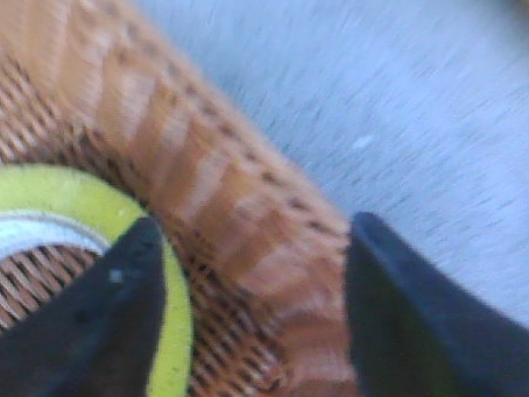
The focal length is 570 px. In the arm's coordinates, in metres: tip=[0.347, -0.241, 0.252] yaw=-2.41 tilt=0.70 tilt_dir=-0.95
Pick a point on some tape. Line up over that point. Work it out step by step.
Tape: pixel (21, 196)
Where the gripper would land: (210, 302)
Error right in the picture ≈ -0.066 m
Error up in the picture ≈ 0.028 m
Picture right, in the arm's axes = (cos(yaw), sin(yaw)) = (cos(-2.41), sin(-2.41)) = (-0.744, -0.668)
Picture up, in the arm's axes = (-sin(yaw), cos(yaw)) = (0.668, -0.744)
Move = error right × picture right + error up × picture up = -0.066 × (-0.744, -0.668) + 0.028 × (0.668, -0.744) = (0.068, 0.023) m
New position = tip + move = (0.347, -0.241) + (0.068, 0.023) = (0.415, -0.218) m
Distance to move = √(0.068² + 0.023²) = 0.072 m
Lined up to begin with (within 0.02 m)? 0.072 ≥ 0.02, so no
